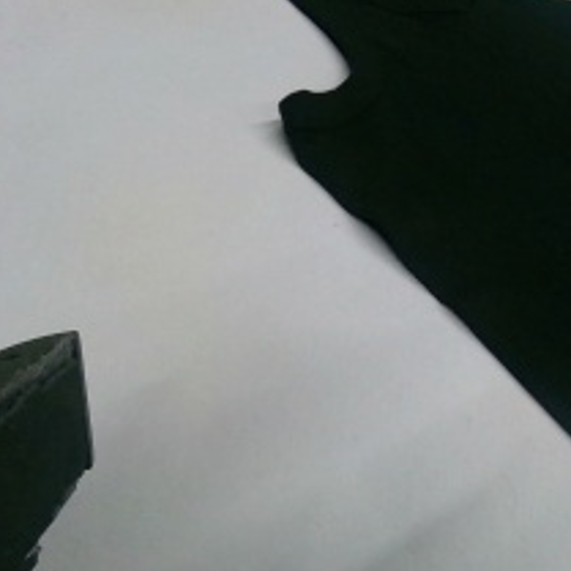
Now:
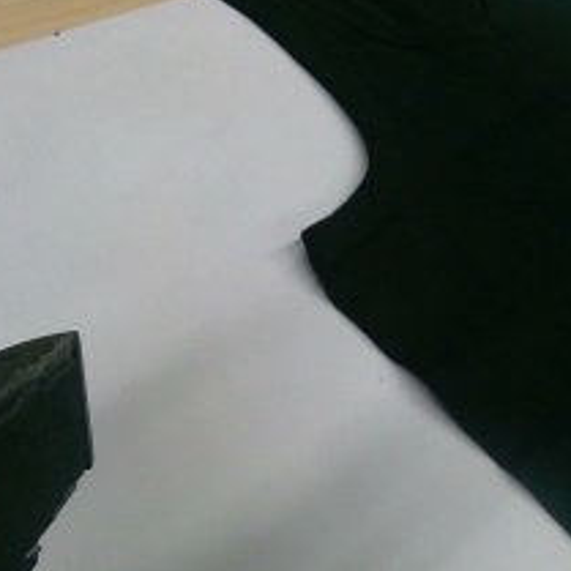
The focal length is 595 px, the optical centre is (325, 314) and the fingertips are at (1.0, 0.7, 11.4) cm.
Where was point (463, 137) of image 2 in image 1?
[438, 73]
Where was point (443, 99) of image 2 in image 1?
[425, 46]
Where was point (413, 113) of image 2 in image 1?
[396, 49]
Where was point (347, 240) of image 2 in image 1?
[323, 119]
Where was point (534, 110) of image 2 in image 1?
[507, 68]
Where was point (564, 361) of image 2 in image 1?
[511, 234]
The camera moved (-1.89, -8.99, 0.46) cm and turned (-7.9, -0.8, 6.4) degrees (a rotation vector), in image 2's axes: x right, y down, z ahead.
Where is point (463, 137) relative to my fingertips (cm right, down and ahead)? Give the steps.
Same point in image 1: (438, 73)
Lens distortion: small
Without the rotation = (438, 73) rotated by (7.9, 0.8, -6.4) degrees = (421, -42)
Disparity in y = -42 - 137 = -179 px
Pixels from centre = -42 - 314 = -356 px
Depth = (focal length * move down - pixels from centre * move ahead) / disparity = (595 * (-8.99) - (-356) * 0.46) / (-179) = (-5349.05 - (-163.76)) / (-179) = -5185.29 / (-179) = 29.0 cm
Right of the camera = (x - centre x) * depth / focal length = (463 - 325) * 29.0 / 595 = 6.7 cm
Down from the camera = (y - centre y) * depth / focal length = (137 - 314) * 29.0 / 595 = -8.6 cm
Offset = (right, down, depth) - fingertips = (6.7, -8.6, 29.0) - (1.0, 0.7, 11.4) = (5.7, -9.3, 17.6) cm
Between the fingers? no
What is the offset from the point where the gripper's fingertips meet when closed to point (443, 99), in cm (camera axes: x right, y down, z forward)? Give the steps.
Same point in image 1: (425, 46)
Lens distortion: small
Without the rotation = (425, 46) rotated by (7.9, 0.8, -6.4) degrees = (404, -72)
Disparity in y = -72 - 99 = -171 px
Pixels from centre = -72 - 314 = -386 px
Depth = (focal length * move down - pixels from centre * move ahead) / disparity = (595 * (-8.99) - (-386) * 0.46) / (-171) = (-5349.05 - (-177.56)) / (-171) = -5171.49 / (-171) = 30.2 cm
Right of the camera = (x - centre x) * depth / focal length = (443 - 325) * 30.2 / 595 = 6.0 cm
Down from the camera = (y - centre y) * depth / focal length = (99 - 314) * 30.2 / 595 = -10.9 cm
Offset = (right, down, depth) - fingertips = (6.0, -10.9, 30.2) - (1.0, 0.7, 11.4) = (5.0, -11.6, 18.8) cm
Between the fingers? no
